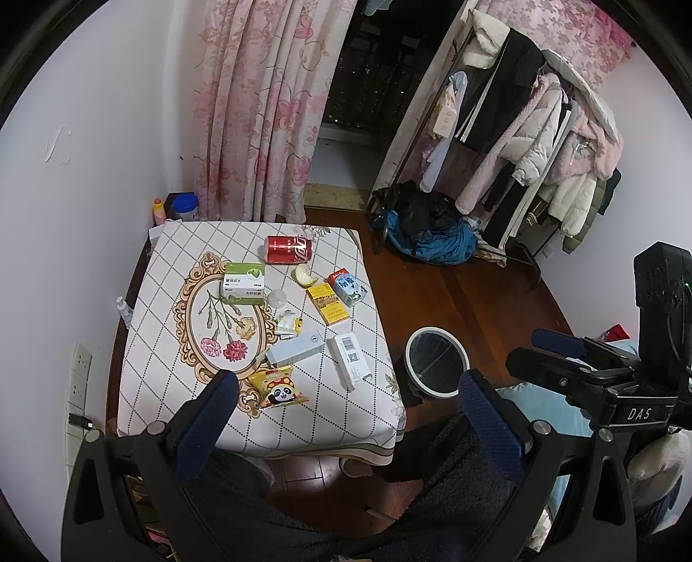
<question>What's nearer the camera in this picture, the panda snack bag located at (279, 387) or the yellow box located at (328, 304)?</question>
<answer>The panda snack bag.</answer>
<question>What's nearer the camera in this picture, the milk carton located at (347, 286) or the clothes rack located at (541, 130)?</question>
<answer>The milk carton.</answer>
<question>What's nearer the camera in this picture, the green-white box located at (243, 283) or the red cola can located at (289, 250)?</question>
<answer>The green-white box.</answer>
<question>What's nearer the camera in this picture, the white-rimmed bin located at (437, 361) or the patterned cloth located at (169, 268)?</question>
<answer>The patterned cloth.</answer>
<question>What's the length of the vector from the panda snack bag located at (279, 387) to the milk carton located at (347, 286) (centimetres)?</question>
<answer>28.0 cm.</answer>
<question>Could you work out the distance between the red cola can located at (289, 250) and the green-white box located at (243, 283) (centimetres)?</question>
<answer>14.3 cm.</answer>
